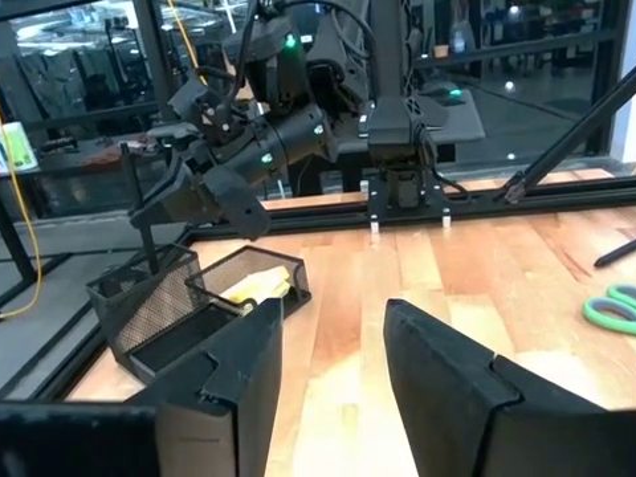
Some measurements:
The gripper needs to line up with the organizer near (158, 317); what side-to-side move does that take?
A: 6.1 inches left
B: 6.1 inches right
Answer: A
What is the forward (approach-axis) distance from the jaw tips to the organizer near (158, 317)?
A: 1.6 inches
B: 6.0 inches
C: 3.1 inches
D: 11.7 inches
Answer: D
